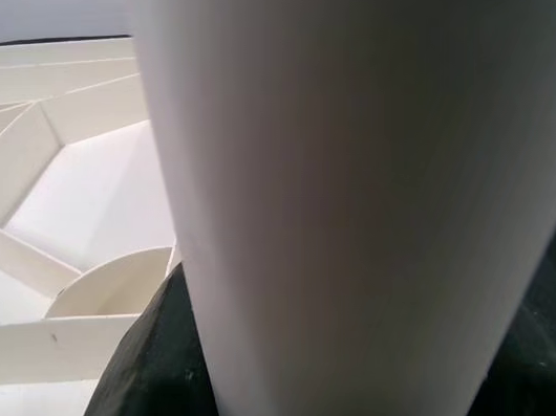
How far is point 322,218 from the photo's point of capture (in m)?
0.051

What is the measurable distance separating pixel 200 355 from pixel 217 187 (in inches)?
0.97

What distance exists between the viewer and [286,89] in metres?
0.044

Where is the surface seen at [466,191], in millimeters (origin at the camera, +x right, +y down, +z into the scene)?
(21, -2, 48)

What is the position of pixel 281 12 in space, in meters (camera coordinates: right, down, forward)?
(0.000, -0.019, 0.041)

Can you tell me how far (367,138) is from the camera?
4.5 cm

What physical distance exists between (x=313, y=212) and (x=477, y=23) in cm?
2.6

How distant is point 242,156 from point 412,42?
0.021 metres

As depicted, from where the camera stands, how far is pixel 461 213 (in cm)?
5.0

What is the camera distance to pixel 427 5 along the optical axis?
39mm

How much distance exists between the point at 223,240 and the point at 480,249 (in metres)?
0.033

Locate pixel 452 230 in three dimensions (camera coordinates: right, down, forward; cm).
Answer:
(2.1, 0.3, 5.1)

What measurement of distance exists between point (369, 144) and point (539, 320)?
3.8 centimetres

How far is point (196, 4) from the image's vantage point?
4.3 centimetres

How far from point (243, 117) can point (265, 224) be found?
1.3 centimetres

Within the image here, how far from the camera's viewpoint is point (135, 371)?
0.057 meters

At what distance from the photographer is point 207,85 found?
0.047 meters

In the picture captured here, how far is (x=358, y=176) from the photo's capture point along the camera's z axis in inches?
1.87
